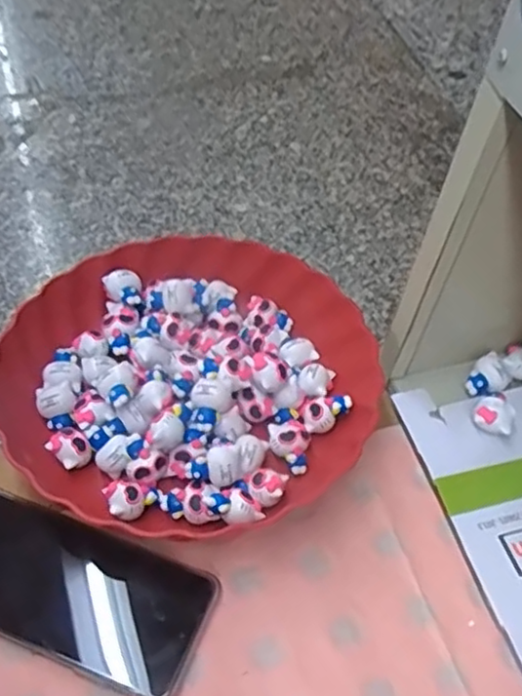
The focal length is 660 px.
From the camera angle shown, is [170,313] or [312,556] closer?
[312,556]

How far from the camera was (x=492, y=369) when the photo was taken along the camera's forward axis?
0.46 m

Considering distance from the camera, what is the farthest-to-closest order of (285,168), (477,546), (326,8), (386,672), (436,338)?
(326,8)
(285,168)
(436,338)
(477,546)
(386,672)

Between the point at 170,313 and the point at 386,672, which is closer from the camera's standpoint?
the point at 386,672

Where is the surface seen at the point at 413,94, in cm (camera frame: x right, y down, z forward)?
(15.1, -25.0, 71.5)

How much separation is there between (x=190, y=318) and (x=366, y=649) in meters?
0.25

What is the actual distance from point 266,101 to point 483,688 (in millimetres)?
559

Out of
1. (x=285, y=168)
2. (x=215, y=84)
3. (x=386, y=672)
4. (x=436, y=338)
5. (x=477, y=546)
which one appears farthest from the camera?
(x=215, y=84)

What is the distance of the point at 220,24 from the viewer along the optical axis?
76.6 cm

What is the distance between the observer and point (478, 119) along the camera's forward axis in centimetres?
32.2

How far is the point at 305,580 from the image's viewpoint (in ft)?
1.26

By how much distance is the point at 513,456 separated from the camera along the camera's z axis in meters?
0.43

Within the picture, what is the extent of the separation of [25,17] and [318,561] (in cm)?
67.3

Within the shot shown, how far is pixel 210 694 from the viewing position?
33.8 cm

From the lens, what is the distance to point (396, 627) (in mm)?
367

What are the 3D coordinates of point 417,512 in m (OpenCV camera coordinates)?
(0.100, 0.107, 0.420)

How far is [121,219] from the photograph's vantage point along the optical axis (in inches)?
23.03

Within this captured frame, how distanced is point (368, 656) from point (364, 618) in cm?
2.1

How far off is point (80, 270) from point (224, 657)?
285mm

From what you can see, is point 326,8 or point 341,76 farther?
point 326,8

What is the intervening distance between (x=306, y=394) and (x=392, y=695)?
19.0cm

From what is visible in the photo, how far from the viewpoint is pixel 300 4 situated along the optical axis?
2.644ft

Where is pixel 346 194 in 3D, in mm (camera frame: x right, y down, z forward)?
(75, -132, 616)
